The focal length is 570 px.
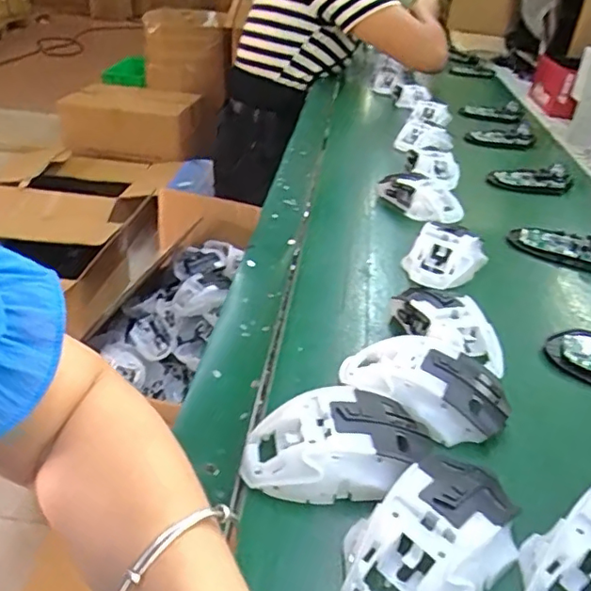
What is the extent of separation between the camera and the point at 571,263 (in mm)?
593

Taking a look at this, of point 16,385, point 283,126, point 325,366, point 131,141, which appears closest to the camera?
point 16,385

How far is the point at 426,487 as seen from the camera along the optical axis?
0.986ft

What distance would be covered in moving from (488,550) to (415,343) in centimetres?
16.1

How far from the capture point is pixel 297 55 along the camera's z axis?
118.4 centimetres

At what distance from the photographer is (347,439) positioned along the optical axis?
1.094 ft

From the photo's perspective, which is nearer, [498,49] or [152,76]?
[498,49]

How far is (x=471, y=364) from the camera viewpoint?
0.401m

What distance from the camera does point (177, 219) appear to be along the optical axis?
1157 millimetres

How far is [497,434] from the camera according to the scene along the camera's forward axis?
0.375 m

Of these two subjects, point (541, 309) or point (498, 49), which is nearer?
point (541, 309)

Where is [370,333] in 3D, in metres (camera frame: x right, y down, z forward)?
(0.063, 0.032, 0.476)

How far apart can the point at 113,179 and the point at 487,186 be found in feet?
5.214

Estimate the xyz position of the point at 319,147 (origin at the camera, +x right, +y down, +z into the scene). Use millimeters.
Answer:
(37, -229, 876)

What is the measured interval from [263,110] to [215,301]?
45.5 centimetres

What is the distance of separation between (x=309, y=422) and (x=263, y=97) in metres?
0.962

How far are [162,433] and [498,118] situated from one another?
936 mm

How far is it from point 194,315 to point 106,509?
0.705 meters

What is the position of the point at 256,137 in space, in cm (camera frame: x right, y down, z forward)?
(-8.5, -34.3, 123.0)

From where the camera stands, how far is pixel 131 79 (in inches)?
102.08

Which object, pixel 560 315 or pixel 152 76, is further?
pixel 152 76

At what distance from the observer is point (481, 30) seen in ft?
5.139

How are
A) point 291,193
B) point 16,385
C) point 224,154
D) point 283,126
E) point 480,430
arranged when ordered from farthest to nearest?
point 224,154
point 283,126
point 291,193
point 480,430
point 16,385
